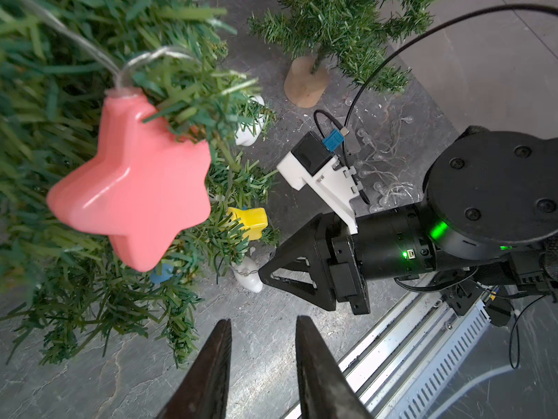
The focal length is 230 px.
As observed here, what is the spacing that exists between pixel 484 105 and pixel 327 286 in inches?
27.69

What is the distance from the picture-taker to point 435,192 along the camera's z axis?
0.485 ft

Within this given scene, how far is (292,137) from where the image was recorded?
0.457 meters

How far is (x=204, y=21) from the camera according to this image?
76 mm

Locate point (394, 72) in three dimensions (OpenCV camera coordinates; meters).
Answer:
(0.188, -0.211, 0.389)

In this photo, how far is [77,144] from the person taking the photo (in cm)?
8.1

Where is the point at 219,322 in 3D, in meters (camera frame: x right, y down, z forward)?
(-0.024, 0.042, 0.093)

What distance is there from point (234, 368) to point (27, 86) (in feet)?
1.099

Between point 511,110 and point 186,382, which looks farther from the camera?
point 511,110

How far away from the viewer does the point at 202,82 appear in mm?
77

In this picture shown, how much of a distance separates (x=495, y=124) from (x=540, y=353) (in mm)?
478

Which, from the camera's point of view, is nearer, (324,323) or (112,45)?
(112,45)

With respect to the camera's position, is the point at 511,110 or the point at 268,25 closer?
the point at 268,25

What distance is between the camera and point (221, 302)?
329 millimetres

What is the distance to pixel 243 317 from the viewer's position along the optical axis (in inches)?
13.08

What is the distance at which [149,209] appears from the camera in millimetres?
82

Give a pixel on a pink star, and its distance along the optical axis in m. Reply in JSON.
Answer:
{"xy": [136, 189], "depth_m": 0.075}

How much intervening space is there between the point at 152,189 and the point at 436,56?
0.835 m
